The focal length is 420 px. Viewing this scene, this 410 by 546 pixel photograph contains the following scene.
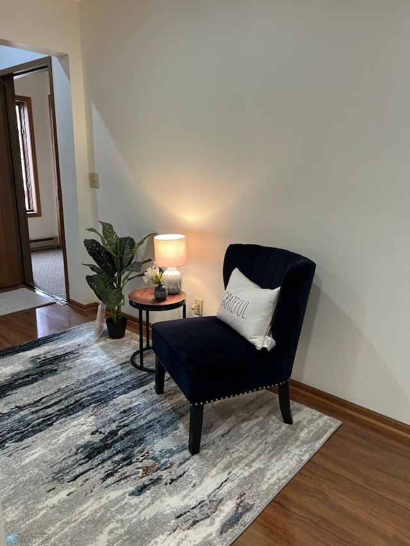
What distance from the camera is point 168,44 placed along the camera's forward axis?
2.80 metres

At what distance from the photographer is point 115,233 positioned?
3.17 meters

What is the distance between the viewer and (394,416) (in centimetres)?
220

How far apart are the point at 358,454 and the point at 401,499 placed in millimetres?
288

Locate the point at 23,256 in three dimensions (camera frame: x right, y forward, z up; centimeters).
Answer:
(-197, 455, 17)

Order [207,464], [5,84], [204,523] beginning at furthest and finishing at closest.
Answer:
[5,84] > [207,464] > [204,523]

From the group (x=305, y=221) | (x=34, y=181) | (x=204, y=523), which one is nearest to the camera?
(x=204, y=523)

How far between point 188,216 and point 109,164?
3.14 feet

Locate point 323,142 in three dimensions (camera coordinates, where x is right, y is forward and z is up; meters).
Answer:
(0.62, 2.20, 0.68)

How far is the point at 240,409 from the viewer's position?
2.34m

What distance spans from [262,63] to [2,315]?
294 cm

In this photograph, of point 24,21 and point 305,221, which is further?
point 24,21

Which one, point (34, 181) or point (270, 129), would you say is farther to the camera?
point (34, 181)

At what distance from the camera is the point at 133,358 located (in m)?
2.86

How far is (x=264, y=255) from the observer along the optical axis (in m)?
2.36

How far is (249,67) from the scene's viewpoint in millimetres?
2416

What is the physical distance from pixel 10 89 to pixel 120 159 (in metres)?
1.71

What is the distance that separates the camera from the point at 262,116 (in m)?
2.41

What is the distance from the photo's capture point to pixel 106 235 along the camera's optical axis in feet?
10.1

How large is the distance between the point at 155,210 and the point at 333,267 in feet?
4.84

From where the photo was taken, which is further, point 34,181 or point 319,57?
point 34,181

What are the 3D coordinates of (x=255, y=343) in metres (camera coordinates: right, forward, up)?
(0.25, 2.05, -0.34)

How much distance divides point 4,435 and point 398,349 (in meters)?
2.03
